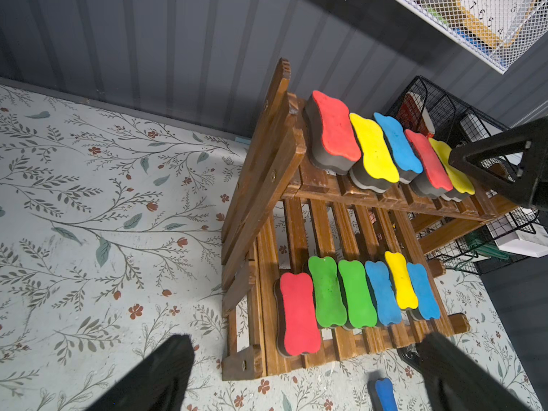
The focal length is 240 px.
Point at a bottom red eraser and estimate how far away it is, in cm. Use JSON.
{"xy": [301, 335], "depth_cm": 22.0}
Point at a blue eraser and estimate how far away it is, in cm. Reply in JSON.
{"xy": [376, 269], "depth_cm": 30.0}
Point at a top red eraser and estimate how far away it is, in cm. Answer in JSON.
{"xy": [337, 136], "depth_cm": 18.3}
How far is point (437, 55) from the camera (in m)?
0.484
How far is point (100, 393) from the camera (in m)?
0.269
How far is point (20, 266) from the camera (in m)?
0.289
